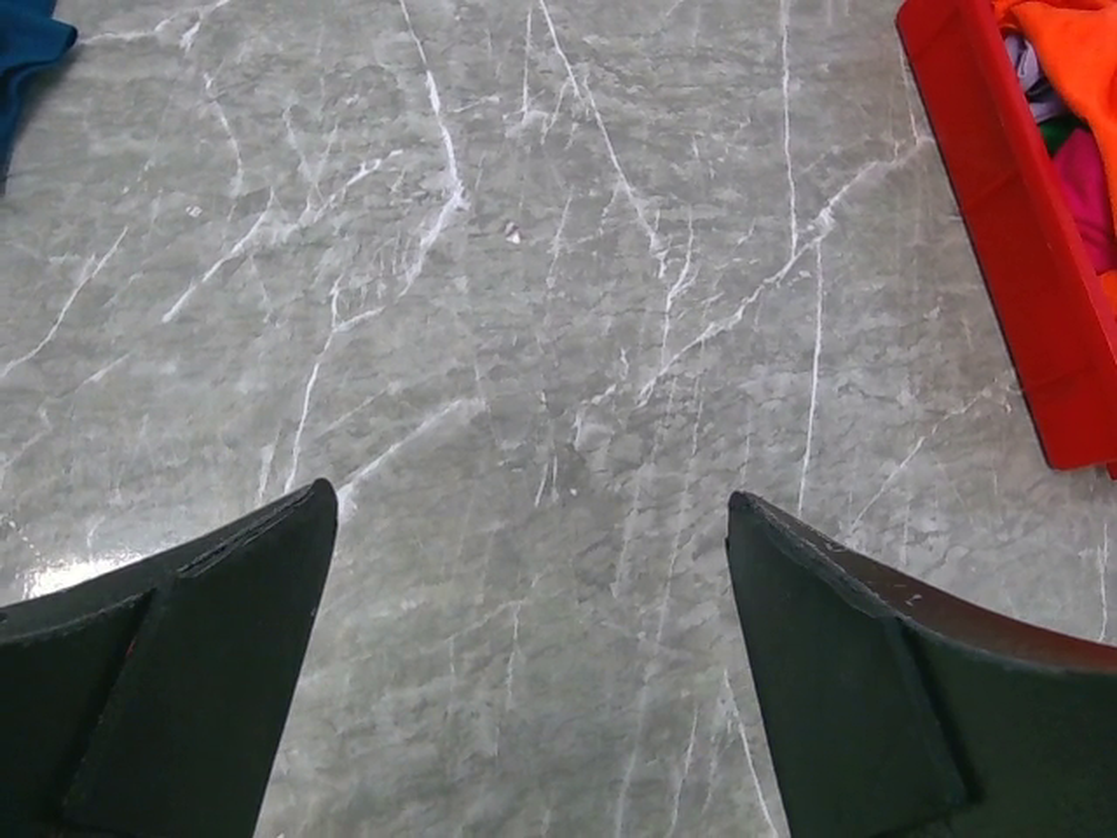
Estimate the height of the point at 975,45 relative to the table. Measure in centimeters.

Its height is 6.5 cm.

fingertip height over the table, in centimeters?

The tips are 20.9 cm up.

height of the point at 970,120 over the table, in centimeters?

It's 3.7 cm up.

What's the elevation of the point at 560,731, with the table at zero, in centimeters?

It's 0.0 cm up.

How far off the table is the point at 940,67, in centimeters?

It's 2.8 cm up.

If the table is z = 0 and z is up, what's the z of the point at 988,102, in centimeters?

Its height is 5.6 cm.

